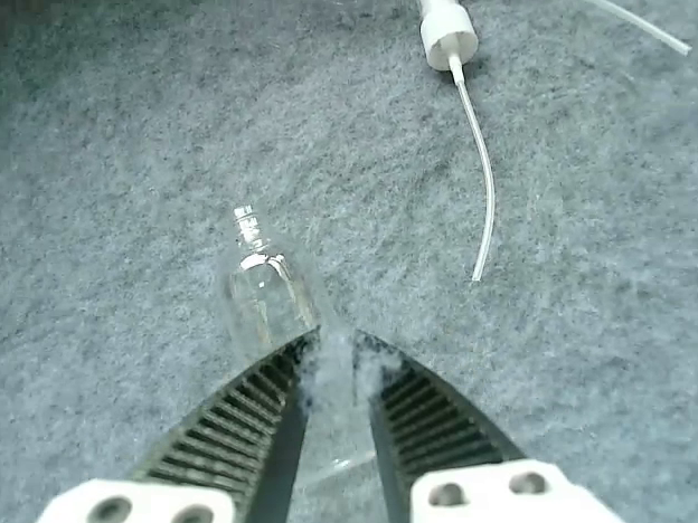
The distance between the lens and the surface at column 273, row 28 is 26.4 cm.
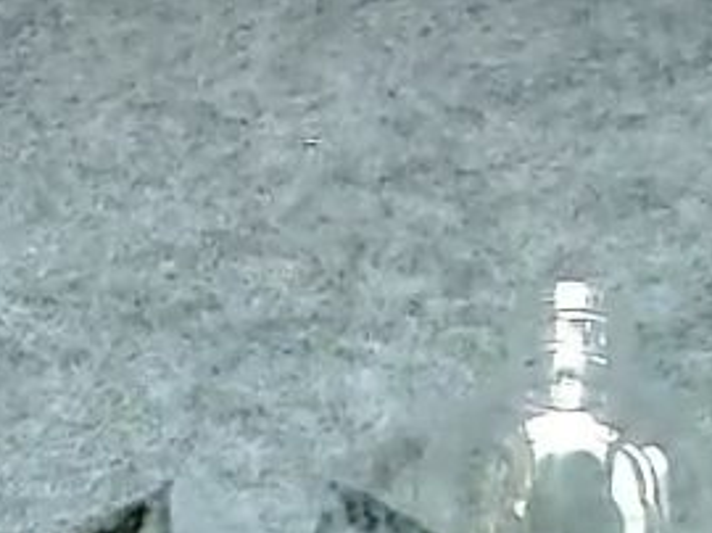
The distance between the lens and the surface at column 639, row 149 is 22.9 cm.
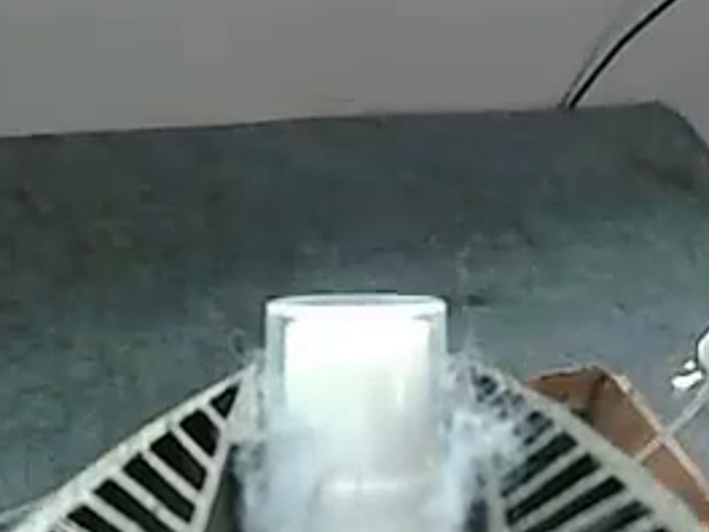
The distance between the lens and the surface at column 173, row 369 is 45.5 cm.
